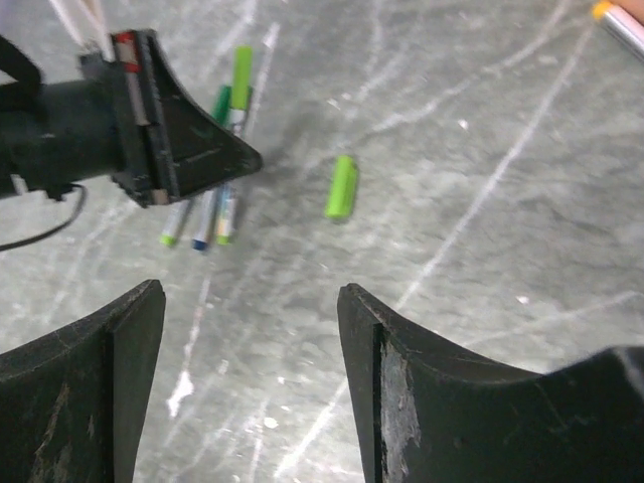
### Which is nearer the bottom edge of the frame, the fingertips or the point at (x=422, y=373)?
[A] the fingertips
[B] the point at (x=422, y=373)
[B]

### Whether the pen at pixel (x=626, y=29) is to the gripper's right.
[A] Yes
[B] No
[A]

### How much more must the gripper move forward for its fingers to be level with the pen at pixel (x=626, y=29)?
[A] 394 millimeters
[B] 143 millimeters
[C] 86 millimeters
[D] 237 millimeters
[B]

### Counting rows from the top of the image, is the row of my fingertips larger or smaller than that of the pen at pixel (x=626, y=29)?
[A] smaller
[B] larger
[B]

